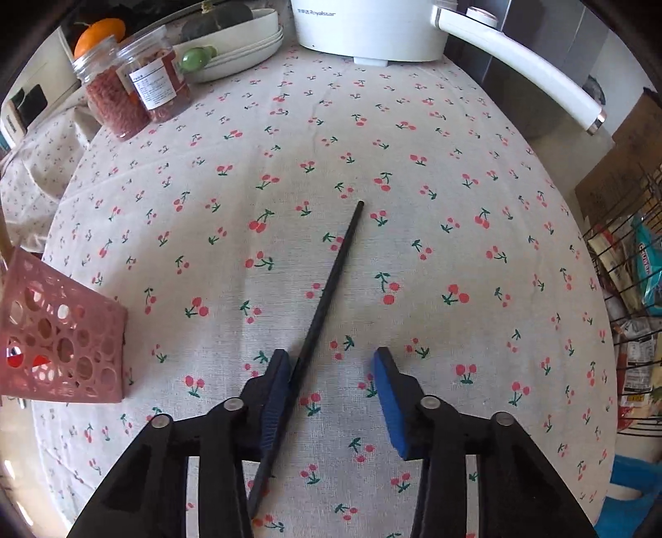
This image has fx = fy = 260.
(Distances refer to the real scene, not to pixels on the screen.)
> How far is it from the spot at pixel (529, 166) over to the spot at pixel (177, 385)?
338mm
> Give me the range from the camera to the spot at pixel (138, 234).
151mm
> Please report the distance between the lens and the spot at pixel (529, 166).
172mm
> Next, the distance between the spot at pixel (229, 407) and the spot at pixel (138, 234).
162mm
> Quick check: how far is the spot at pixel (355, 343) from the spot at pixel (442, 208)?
106mm
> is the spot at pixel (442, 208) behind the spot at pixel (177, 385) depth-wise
Yep
